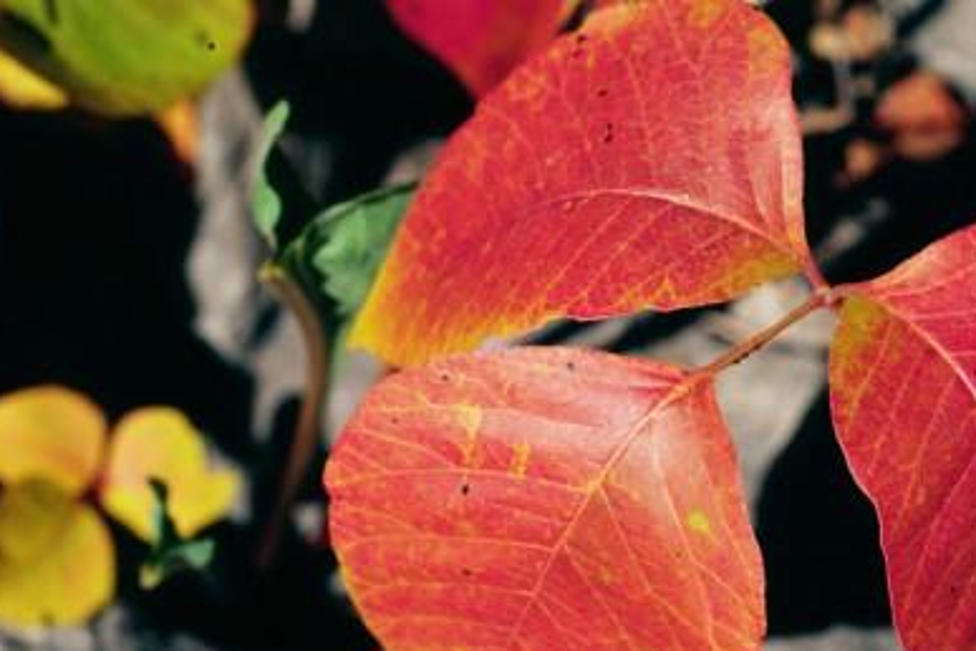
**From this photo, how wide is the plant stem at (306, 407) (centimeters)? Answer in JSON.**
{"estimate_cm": 0.3}

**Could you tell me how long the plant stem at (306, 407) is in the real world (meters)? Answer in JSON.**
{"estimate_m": 0.049}

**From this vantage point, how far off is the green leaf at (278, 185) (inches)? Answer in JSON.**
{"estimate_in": 10.5}

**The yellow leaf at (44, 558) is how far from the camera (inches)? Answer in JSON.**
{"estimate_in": 12.6}

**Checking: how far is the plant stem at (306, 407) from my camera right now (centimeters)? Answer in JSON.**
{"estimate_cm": 32.6}

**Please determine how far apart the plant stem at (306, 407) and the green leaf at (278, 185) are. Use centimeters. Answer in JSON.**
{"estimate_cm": 6.7}

